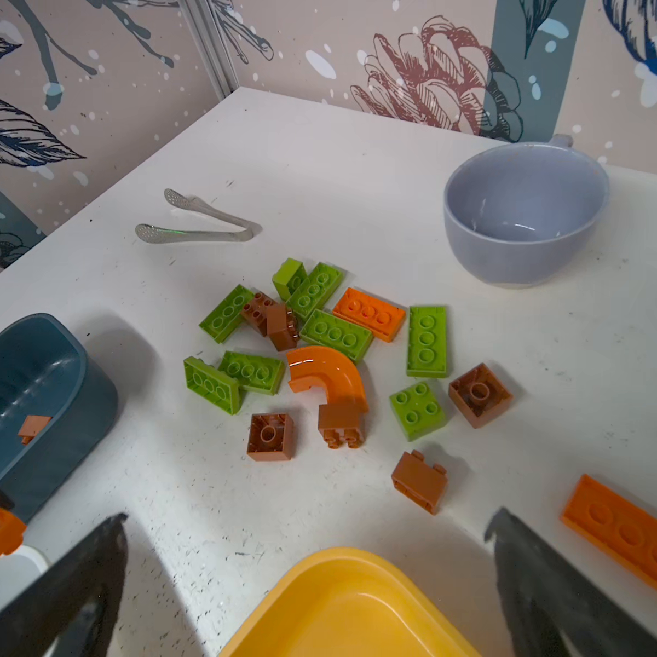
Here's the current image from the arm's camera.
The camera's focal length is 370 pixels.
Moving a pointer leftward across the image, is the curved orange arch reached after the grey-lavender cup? yes
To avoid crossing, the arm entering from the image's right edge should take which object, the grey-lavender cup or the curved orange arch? the grey-lavender cup
